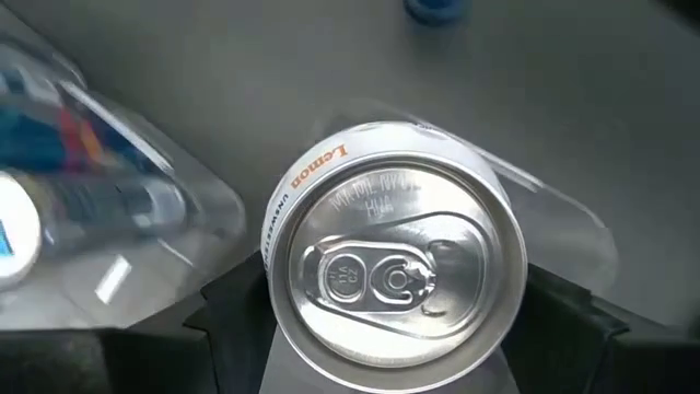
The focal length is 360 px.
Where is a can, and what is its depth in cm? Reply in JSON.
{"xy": [392, 246], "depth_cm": 8.2}
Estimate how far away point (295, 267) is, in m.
0.08
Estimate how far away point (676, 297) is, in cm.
28.8
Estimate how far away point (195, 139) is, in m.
0.30
